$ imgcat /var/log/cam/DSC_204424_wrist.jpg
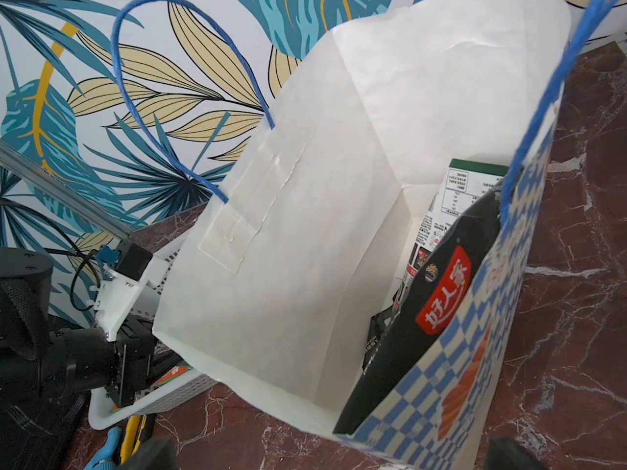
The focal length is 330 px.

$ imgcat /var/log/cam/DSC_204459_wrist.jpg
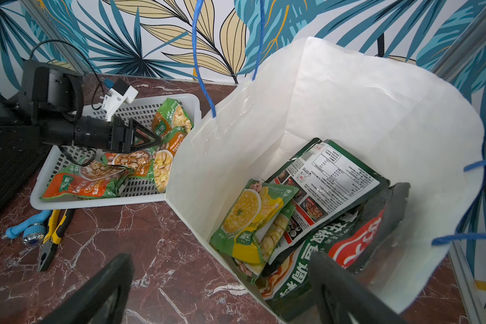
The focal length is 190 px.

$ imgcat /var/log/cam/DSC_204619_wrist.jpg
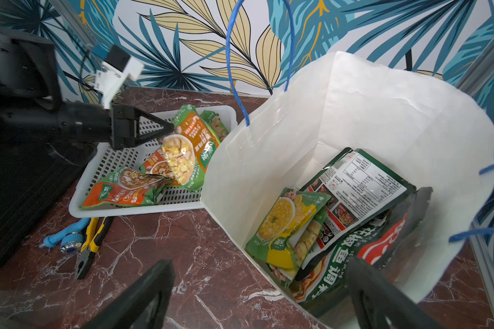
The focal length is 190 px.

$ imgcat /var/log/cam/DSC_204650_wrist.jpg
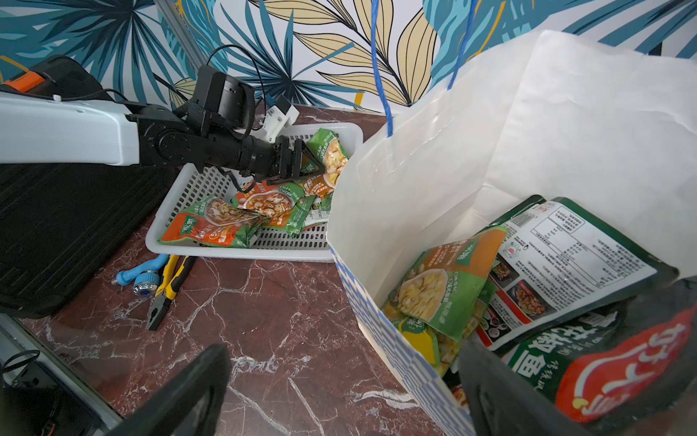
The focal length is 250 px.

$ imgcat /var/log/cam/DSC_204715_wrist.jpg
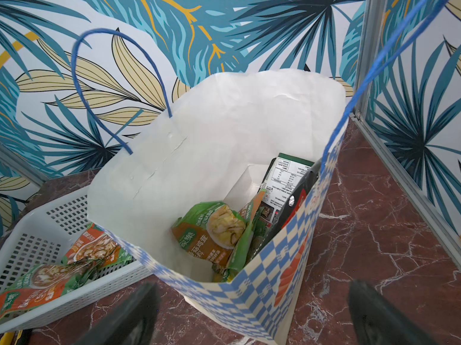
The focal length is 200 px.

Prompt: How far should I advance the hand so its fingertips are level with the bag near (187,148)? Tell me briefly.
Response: Around 0.242 m to go.

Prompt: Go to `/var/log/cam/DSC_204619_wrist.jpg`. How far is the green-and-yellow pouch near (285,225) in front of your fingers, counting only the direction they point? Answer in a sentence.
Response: The green-and-yellow pouch near (285,225) is 0.208 m ahead.

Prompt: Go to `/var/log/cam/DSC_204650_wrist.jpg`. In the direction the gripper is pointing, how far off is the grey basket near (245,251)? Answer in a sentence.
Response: That'd be 0.233 m.

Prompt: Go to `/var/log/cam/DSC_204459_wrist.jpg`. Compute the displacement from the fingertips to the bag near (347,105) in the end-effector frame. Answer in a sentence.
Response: Head 0.194 m to the right, 0.021 m up and 0.228 m forward.

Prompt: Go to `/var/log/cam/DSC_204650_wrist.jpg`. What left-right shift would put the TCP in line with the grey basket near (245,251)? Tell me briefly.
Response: Maybe 0.145 m to the left.

